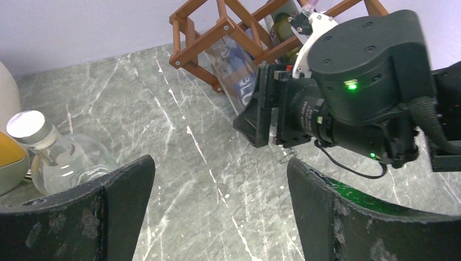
The silver cap near (29, 128) sits toward which compass direction, west or east, if this photo was taken with the camera level and looking north? west
Scanning this image left to right, as in English, would you reach the bottle near (72, 160) after or before the centre? before
